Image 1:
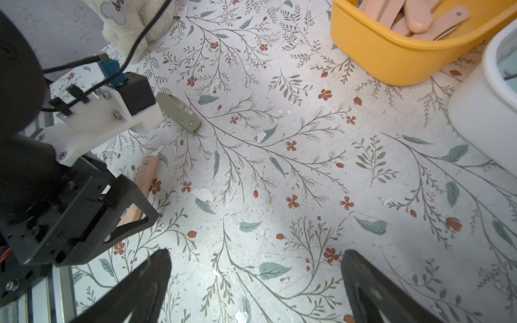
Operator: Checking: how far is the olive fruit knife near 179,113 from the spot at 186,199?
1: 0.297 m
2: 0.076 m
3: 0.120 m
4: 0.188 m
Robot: 3
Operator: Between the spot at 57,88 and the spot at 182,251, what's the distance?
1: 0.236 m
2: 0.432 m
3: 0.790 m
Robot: 2
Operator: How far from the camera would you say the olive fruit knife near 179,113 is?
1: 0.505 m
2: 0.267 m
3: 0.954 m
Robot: 2
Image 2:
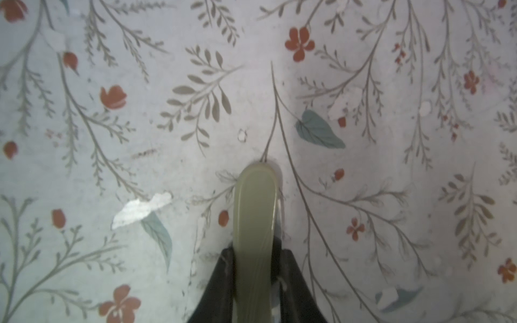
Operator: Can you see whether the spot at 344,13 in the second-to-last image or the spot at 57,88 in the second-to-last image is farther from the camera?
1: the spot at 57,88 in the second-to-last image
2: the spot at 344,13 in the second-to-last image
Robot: 1
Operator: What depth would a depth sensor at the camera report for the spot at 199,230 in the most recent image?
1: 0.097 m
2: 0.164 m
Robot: 1
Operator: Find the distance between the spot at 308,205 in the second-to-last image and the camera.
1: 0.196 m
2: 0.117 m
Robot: 1
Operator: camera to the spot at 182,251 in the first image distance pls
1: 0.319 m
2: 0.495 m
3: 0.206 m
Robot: 3
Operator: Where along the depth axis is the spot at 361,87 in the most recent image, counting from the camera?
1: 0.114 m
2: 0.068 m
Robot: 1
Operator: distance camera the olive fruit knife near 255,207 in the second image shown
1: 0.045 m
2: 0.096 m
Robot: 2
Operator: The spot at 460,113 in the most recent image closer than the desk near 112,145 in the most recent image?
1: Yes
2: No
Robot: 2
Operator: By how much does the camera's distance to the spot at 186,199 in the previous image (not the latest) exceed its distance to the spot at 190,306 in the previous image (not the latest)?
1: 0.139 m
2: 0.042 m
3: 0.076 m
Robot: 2
